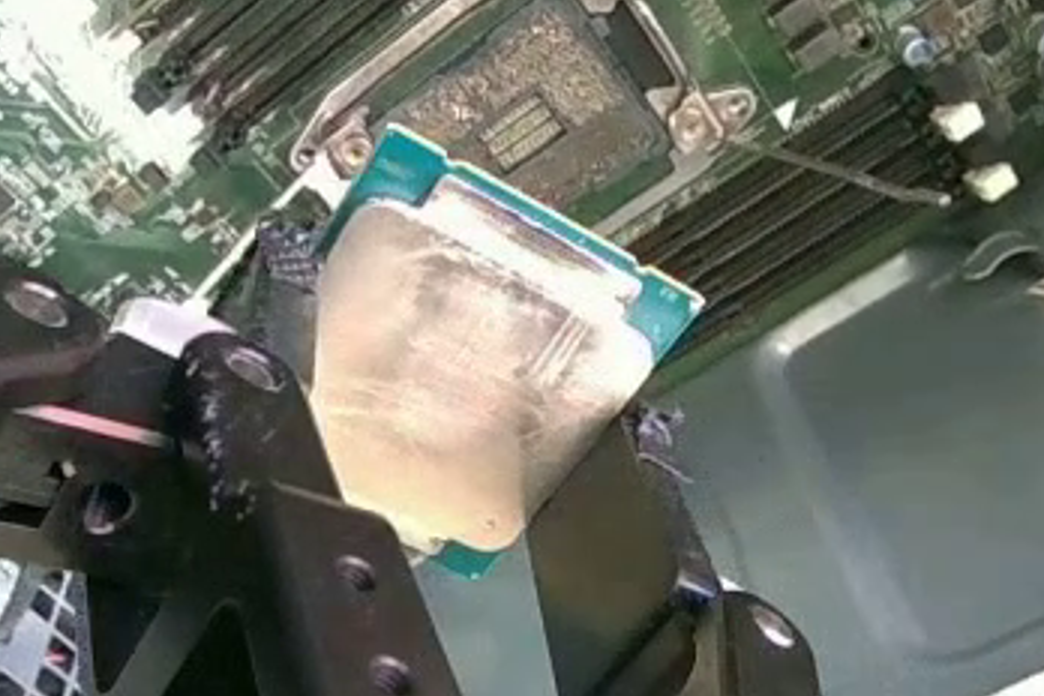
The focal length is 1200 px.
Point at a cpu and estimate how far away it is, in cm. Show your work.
Position in the image: (463, 370)
Opposite edges: (318, 283), (591, 440)
Apparent size = sqrt((591 - 318)^2 + (440 - 283)^2) = 315 px
True size ≈ 4.0 cm
Depth = focal length * true size / apparent size = 1200 * 4.0 / 315 = 15.2 cm
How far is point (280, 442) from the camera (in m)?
0.103
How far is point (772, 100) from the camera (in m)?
0.297
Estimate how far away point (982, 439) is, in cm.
26.6
